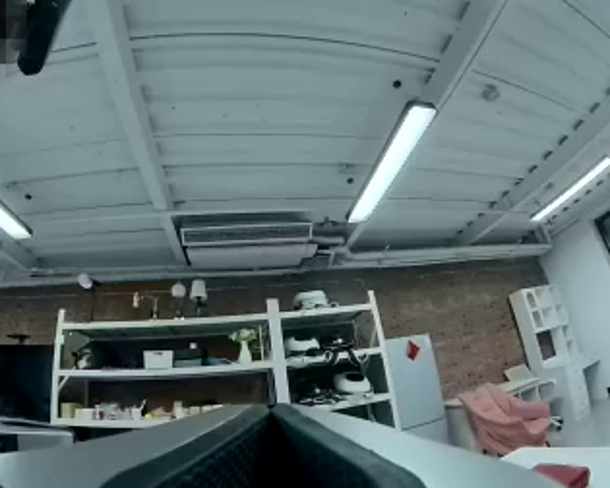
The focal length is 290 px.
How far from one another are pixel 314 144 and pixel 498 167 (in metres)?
2.110

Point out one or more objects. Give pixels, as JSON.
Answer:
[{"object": "red book", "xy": [560, 477]}, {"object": "white table", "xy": [609, 477]}]

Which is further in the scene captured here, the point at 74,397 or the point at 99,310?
the point at 99,310

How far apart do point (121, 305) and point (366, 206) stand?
288.5cm

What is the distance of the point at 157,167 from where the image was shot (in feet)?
6.676

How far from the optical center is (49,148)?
1700 millimetres

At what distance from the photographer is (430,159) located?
267.1 centimetres

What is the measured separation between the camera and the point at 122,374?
2.069m

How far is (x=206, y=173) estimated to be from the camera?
2.369 meters

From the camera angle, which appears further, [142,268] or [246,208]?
[142,268]

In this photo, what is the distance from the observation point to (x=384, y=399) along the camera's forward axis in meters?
2.459

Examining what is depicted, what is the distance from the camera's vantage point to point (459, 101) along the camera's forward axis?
2066mm

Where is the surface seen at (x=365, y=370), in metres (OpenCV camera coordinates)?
(0.674, 1.372, 3.015)

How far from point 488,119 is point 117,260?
4.353 m

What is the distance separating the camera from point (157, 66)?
1.468 metres

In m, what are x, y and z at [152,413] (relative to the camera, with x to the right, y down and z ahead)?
(-1.335, 1.504, 2.136)

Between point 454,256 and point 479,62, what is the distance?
105.37 inches

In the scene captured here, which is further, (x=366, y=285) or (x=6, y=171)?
(x=366, y=285)
